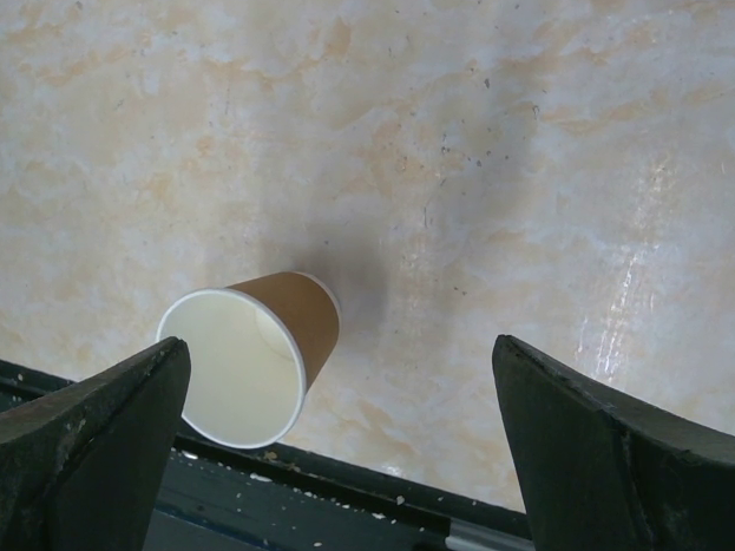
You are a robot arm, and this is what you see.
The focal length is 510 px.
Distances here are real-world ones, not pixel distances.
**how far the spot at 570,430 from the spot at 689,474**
3.4 centimetres

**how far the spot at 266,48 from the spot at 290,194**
8.8 centimetres

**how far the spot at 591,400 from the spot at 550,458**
2.0 centimetres

